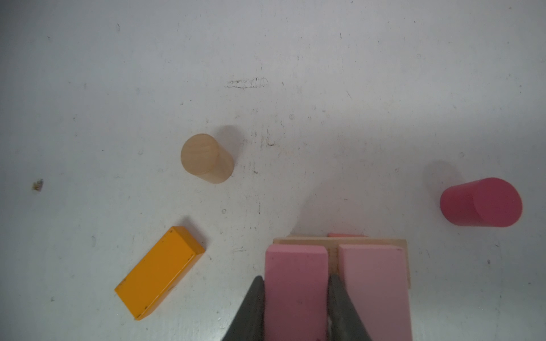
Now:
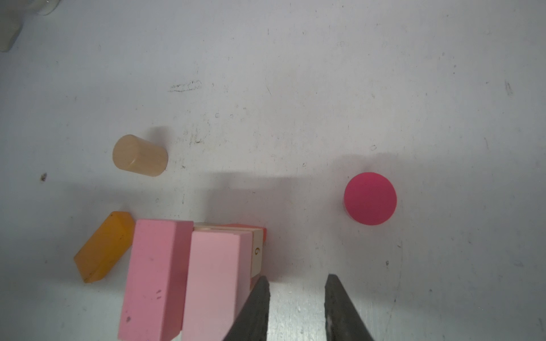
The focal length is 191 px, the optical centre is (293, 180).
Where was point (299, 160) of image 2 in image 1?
[392, 166]
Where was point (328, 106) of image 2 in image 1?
[413, 115]
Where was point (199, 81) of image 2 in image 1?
[264, 79]
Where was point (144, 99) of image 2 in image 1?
[192, 94]
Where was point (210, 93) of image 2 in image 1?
[280, 93]
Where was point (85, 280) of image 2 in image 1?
[137, 317]
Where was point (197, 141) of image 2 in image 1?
[269, 143]
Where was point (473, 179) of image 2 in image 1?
out of view
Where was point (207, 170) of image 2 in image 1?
[286, 176]
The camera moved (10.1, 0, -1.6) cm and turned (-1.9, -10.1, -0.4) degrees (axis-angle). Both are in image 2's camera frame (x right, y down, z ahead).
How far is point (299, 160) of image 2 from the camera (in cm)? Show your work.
Same point in image 1: (392, 166)
Lens distortion: small
Corrected for the turn = (392, 166) rotated by (1.9, 10.1, 0.4) degrees = (440, 158)
Disparity in x = 440 - 299 = 141 px
Pixels from centre = 440 - 293 = 147 px
Depth = (focal length * move right - pixels from centre * move ahead) / disparity = (191 * 10.1 - 147 * (-1.6)) / 141 = (1929.1 - (-235.2)) / 141 = 2164.3 / 141 = 15.3 cm
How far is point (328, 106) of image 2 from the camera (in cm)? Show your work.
Same point in image 1: (413, 115)
Lens distortion: small
Corrected for the turn = (413, 115) rotated by (1.9, 10.1, 0.4) degrees = (469, 99)
Disparity in x = 469 - 328 = 141 px
Pixels from centre = 469 - 293 = 176 px
Depth = (focal length * move right - pixels from centre * move ahead) / disparity = (191 * 10.1 - 176 * (-1.6)) / 141 = (1929.1 - (-281.6)) / 141 = 2210.7 / 141 = 15.7 cm
